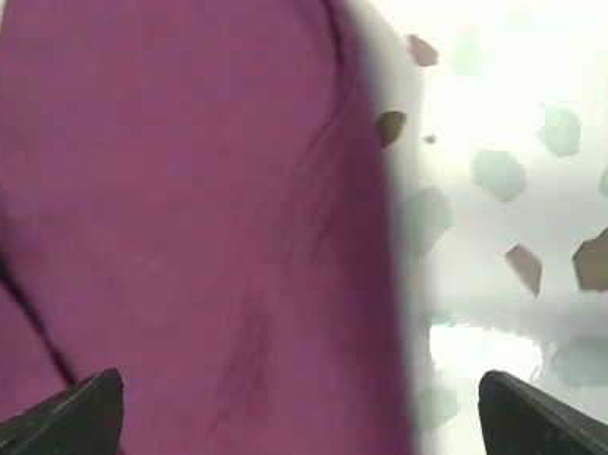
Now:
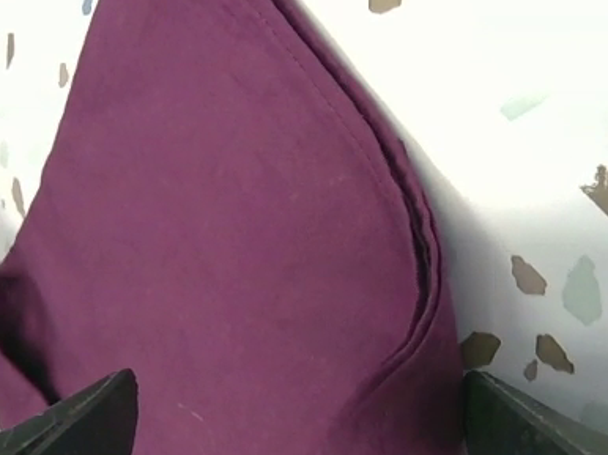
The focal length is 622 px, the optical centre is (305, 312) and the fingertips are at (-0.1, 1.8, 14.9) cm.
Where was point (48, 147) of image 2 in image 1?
out of view
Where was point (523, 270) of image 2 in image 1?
[420, 46]
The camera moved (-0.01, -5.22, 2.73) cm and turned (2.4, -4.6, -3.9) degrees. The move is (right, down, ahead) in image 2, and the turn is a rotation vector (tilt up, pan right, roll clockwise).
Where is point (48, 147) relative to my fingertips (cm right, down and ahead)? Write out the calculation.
Match in image 1: out of view, so can't triangulate
Depth ≈ 27.6 cm
Right of the camera = (x - centre x) * depth / focal length = (48 - 305) * 27.6 / 622 = -11.4 cm
Down from the camera = (y - centre y) * depth / focal length = (147 - 312) * 27.6 / 622 = -7.3 cm
Offset = (right, down, depth) - fingertips = (-11.4, -7.3, 27.6) - (-0.1, 1.8, 14.9) = (-11.3, -9.1, 12.7) cm
Between the fingers? no
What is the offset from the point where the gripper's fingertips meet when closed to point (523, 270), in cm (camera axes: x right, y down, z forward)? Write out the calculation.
Match in image 1: (420, 46)
Lens distortion: small
Corrected for the turn = (420, 46) rotated by (-2.4, 4.6, 3.9) degrees = (487, 82)
Parallax in y = 82 - 270 = -188 px
Pixels from centre = 82 - 312 = -230 px
Depth = (focal length * move down - pixels from centre * move ahead) / parallax = (622 * (-5.22) - (-230) * 2.73) / (-188) = (-3246.84 - (-627.9)) / (-188) = -2618.94 / (-188) = 13.9 cm
Right of the camera = (x - centre x) * depth / focal length = (523 - 305) * 13.9 / 622 = 4.9 cm
Down from the camera = (y - centre y) * depth / focal length = (270 - 312) * 13.9 / 622 = -0.9 cm
Offset = (right, down, depth) - fingertips = (4.9, -0.9, 13.9) - (-0.1, 1.8, 14.9) = (5.0, -2.7, -1.0) cm
Between the fingers? no
